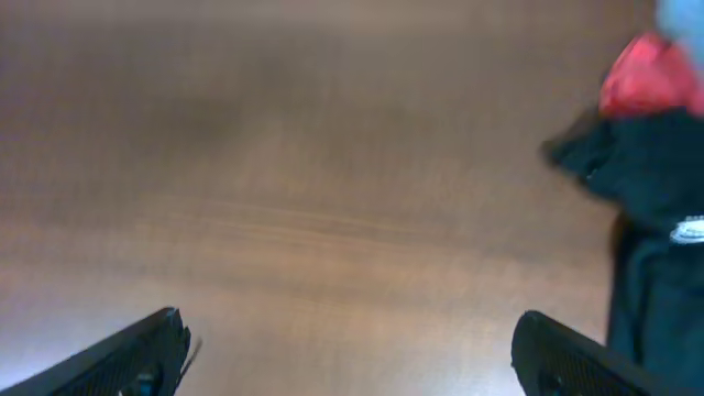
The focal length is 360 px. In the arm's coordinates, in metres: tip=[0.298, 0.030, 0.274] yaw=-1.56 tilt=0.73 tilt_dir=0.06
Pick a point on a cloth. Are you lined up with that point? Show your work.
Cloth: pixel (634, 161)
Where the gripper would land if lowered straight down: (363, 312)
Offset right in the image ≈ 0.263 m
Offset up in the image ≈ 0.140 m
Image right, in the arm's axes = (cos(yaw), sin(yaw)) = (cos(-1.56), sin(-1.56)) = (0.011, -1.000)
Image up, in the arm's axes = (-sin(yaw), cos(yaw)) = (1.000, 0.011)
Move = offset right * image right + offset up * image up = 0.263 * (0.011, -1.000) + 0.140 * (1.000, 0.011) = (0.143, -0.261) m
New position = tip + move = (0.298, 0.030) + (0.143, -0.261) = (0.441, -0.231) m
Distance to move = sqrt(0.143^2 + (-0.261)^2) = 0.298 m
Lined up (within 0.02 m)? 0.298 >= 0.02, so no
